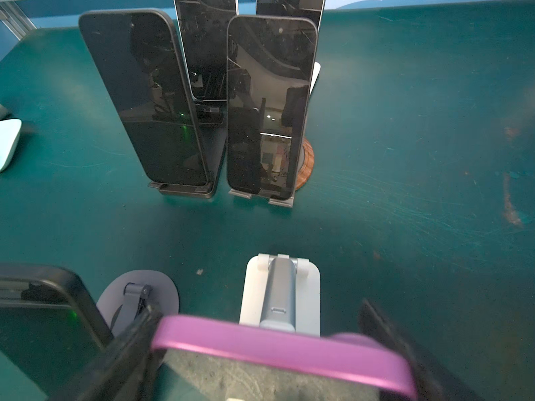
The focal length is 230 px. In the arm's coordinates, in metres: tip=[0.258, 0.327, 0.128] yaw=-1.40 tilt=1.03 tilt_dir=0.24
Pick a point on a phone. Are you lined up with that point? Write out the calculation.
Phone: pixel (281, 350)
Where the gripper would land if lowered vertically: (264, 321)
Gap right in the picture ≈ 0.011 m
Gap up in the picture ≈ -0.010 m
Picture right, in the arm's axes = (cos(yaw), sin(yaw)) = (cos(-1.40), sin(-1.40)) = (0.170, -0.985)
Picture up, in the arm's axes = (-sin(yaw), cos(yaw)) = (0.985, 0.170)
Move = gap right × picture right + gap up × picture up = 0.011 × (0.170, -0.985) + (-0.010) × (0.985, 0.170) = (-0.008, -0.013) m
New position = tip + move = (0.258, 0.327) + (-0.008, -0.013) = (0.250, 0.314) m
Length of the move = √((-0.008)² + (-0.013)²) = 0.015 m
Lined up (within 0.02 m)? 0.015 < 0.02, so yes
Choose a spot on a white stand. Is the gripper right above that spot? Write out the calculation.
White stand: pixel (281, 288)
Where the gripper would land if lowered vertically: (264, 321)
Gap right in the picture ≈ 0.011 m
Gap up in the picture ≈ 0.019 m
Picture right, in the arm's axes = (cos(yaw), sin(yaw)) = (cos(-1.40), sin(-1.40)) = (0.170, -0.985)
Picture up, in the arm's axes = (-sin(yaw), cos(yaw)) = (0.985, 0.170)
Move = gap right × picture right + gap up × picture up = 0.011 × (0.170, -0.985) + 0.019 × (0.985, 0.170) = (0.021, -0.008) m
New position = tip + move = (0.258, 0.327) + (0.021, -0.008) = (0.279, 0.319) m
Length of the move = √(0.021² + (-0.008)²) = 0.022 m
Lined up (within 0.02 m)? 0.022 ≥ 0.02, so no
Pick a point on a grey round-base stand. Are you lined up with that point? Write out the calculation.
Grey round-base stand: pixel (138, 294)
Where the gripper would land if lowered vertically: (264, 321)
Gap right in the picture ≈ -0.118 m
Gap up in the picture ≈ 0.023 m
Picture right, in the arm's axes = (cos(yaw), sin(yaw)) = (cos(-1.40), sin(-1.40)) = (0.170, -0.985)
Picture up, in the arm's axes = (-sin(yaw), cos(yaw)) = (0.985, 0.170)
Move = gap right × picture right + gap up × picture up = -0.118 × (0.170, -0.985) + 0.023 × (0.985, 0.170) = (0.003, 0.120) m
New position = tip + move = (0.258, 0.327) + (0.003, 0.120) = (0.261, 0.447) m
Length of the move = √(0.003² + 0.120²) = 0.120 m
Lined up (within 0.02 m)? 0.120 ≥ 0.02, so no
